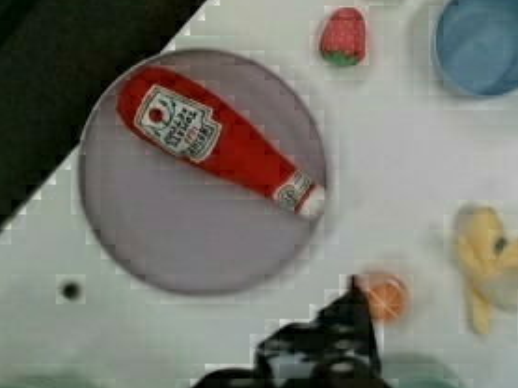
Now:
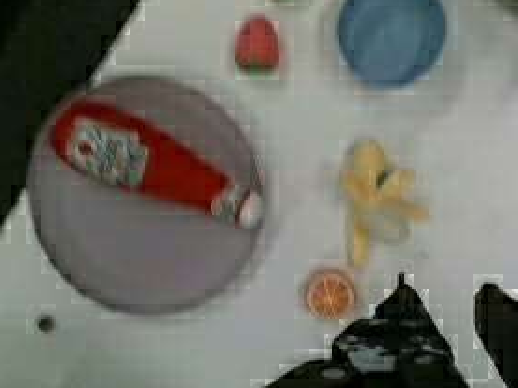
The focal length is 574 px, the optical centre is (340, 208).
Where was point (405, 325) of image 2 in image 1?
on the gripper
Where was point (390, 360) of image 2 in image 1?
on the gripper
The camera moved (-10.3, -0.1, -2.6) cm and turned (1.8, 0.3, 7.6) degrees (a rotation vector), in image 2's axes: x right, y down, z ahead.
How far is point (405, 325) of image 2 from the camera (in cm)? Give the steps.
Same point in image 1: it moves with the camera, so can't triangulate
Depth by eye ≈ 13.4 cm
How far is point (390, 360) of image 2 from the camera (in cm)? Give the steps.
Same point in image 1: it moves with the camera, so can't triangulate
Depth by eye ≈ 11.3 cm
